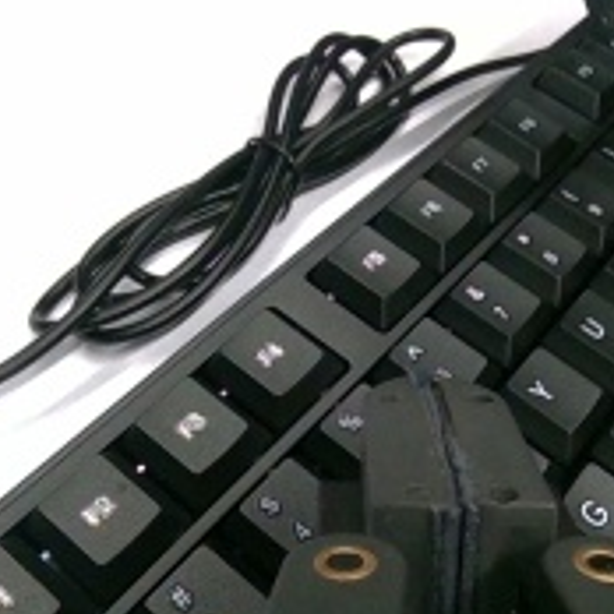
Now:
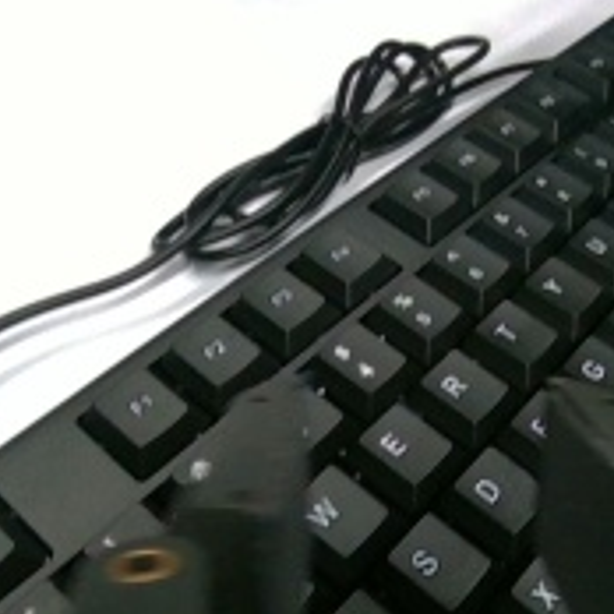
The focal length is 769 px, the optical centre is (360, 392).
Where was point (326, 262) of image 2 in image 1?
[251, 368]
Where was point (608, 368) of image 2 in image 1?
[613, 510]
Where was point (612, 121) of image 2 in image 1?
[605, 151]
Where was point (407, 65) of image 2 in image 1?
[356, 64]
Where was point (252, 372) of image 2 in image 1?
[152, 536]
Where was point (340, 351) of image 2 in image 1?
[267, 503]
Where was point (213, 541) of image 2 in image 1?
on the gripper
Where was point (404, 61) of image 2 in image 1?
[351, 59]
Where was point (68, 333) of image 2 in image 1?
out of view
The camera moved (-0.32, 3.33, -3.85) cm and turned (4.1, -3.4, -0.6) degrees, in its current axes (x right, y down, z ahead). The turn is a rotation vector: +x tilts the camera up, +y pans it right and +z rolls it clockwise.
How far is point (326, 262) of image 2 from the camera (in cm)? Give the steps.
In image 1: (251, 368)
Lens distortion: small
With the camera's turn undone = (251, 368) rotated by (-4.1, 3.4, 0.6) degrees = (297, 422)
Parallax in y = 422 − 262 = 160 px
Pixels from centre = 422 − 392 = 30 px
Depth = (focal length × move down − pixels from centre × move ahead) / parallax = (769 × 3.33 − 30 × (-3.85)) / 160 = (2560.77 − (-115.5)) / 160 = 2676.27 / 160 = 16.7 cm
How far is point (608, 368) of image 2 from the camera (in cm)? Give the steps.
In image 1: (613, 510)
Lens distortion: small
With the camera's turn undone = (613, 510) rotated by (-4.1, 3.4, 0.6) degrees = (667, 573)
Parallax in y = 573 − 368 = 205 px
Pixels from centre = 573 − 392 = 181 px
Depth = (focal length × move down − pixels from centre × move ahead) / parallax = (769 × 3.33 − 181 × (-3.85)) / 205 = (2560.77 − (-696.85)) / 205 = 3257.62 / 205 = 15.9 cm
